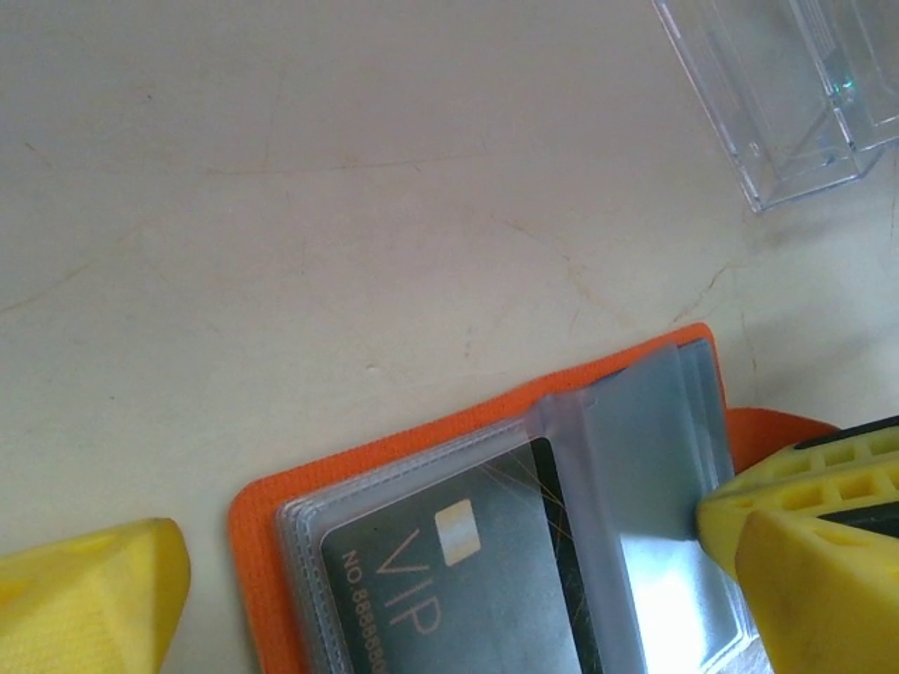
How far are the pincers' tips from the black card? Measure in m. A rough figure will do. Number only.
0.02
